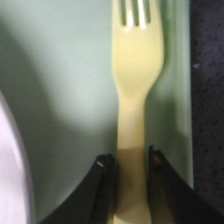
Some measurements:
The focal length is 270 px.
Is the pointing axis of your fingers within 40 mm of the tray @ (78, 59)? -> no
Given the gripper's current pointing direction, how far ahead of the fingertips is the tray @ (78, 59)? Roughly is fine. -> about 3 cm
